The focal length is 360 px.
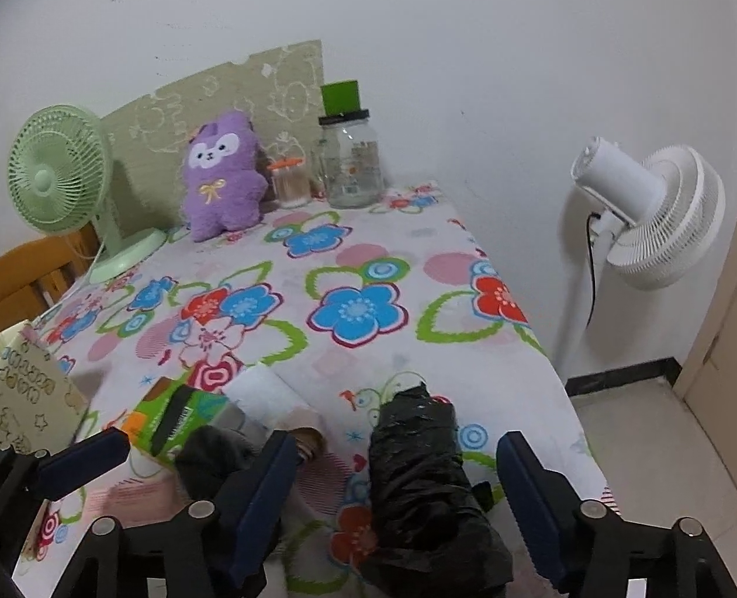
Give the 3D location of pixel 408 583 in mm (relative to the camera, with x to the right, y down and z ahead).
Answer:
(11, 92, 90)

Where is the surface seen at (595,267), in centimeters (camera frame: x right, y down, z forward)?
(40.3, -6.8, 55.4)

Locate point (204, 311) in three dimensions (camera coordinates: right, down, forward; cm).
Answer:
(-16.3, 0.9, 33.2)

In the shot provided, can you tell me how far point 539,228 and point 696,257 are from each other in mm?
349

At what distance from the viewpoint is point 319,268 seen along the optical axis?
0.364 m

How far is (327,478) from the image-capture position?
0.545 ft

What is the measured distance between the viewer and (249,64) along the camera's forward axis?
506 millimetres

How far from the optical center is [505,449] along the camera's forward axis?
0.328 ft

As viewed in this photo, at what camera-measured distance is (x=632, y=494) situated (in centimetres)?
66.4

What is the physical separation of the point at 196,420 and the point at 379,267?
219mm

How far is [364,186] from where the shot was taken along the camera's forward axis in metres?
0.493

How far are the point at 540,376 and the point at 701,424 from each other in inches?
46.00

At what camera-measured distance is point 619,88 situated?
501mm

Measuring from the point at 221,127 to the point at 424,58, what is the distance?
0.356 meters

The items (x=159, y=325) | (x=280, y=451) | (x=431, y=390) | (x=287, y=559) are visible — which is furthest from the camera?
(x=159, y=325)

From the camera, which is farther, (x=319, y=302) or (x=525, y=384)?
(x=319, y=302)

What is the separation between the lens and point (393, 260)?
1.161 ft

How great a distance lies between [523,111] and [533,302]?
1.425 ft

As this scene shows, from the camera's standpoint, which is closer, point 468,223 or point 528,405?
point 528,405

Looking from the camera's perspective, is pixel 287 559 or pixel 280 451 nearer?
pixel 280 451

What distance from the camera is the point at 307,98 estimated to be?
0.550m

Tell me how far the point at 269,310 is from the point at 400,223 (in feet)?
0.677

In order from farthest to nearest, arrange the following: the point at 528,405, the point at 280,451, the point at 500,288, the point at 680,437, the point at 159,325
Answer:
the point at 680,437 → the point at 159,325 → the point at 500,288 → the point at 528,405 → the point at 280,451
